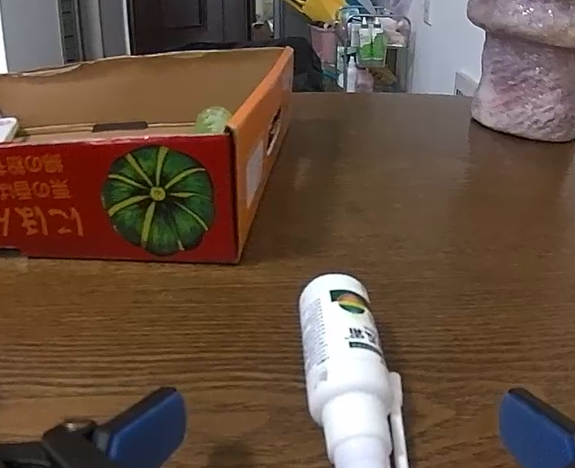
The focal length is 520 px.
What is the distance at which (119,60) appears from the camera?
17.54 inches

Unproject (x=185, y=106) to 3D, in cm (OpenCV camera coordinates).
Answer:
(-9.5, -11.7, 46.2)

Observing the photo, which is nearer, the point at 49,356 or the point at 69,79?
the point at 49,356

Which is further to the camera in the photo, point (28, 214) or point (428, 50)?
point (428, 50)

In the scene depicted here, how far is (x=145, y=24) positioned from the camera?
4448 millimetres

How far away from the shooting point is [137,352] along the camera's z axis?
214 millimetres

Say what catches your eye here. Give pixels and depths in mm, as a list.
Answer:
- white spray bottle (347, 364): 166 mm
- purple vase (542, 9): 367 mm
- box (66, 204): 257 mm

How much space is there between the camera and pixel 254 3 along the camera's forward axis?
4.419m

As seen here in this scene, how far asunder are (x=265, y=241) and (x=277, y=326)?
0.237 feet

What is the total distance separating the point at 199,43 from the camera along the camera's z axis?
4.133m

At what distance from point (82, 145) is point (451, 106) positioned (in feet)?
1.341

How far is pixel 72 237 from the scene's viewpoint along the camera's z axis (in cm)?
26.9

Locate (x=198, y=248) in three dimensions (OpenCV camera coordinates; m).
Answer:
(-0.046, 0.007, 0.264)

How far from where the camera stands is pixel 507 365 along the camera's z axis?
0.198m

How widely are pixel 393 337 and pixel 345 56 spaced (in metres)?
1.925

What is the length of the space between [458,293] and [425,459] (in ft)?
0.333

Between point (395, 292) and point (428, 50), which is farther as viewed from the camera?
point (428, 50)

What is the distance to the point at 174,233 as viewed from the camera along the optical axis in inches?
10.25
